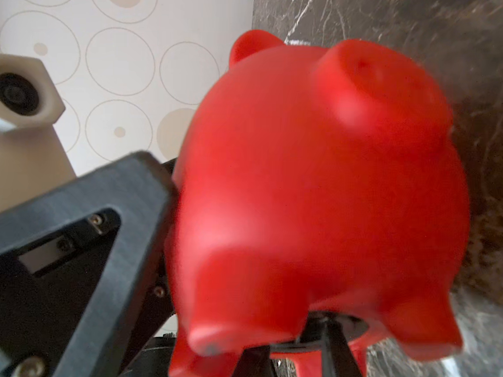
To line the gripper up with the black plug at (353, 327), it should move 0.017 meters to the right and 0.007 meters up.
